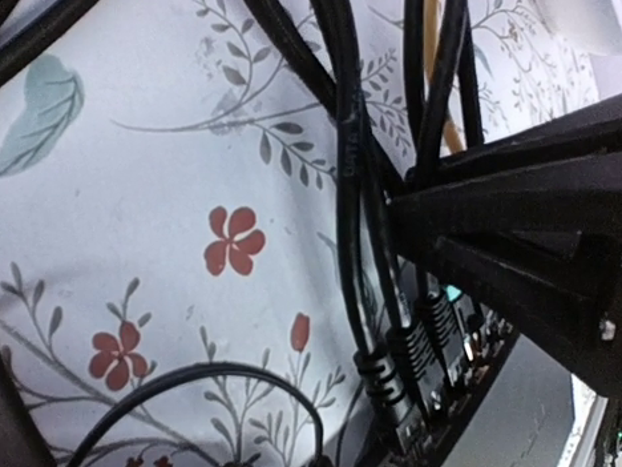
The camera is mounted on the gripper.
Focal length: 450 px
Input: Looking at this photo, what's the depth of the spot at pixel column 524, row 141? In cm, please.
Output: About 10.4cm
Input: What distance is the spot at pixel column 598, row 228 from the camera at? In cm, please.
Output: About 7.8cm
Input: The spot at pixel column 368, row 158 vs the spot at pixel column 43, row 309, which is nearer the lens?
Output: The spot at pixel column 43, row 309
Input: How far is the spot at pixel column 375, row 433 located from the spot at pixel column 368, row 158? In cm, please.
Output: About 8.2cm
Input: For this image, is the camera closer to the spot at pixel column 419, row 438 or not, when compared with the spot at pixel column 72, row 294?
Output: No
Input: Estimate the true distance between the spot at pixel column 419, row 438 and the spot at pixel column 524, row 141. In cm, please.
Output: About 8.4cm
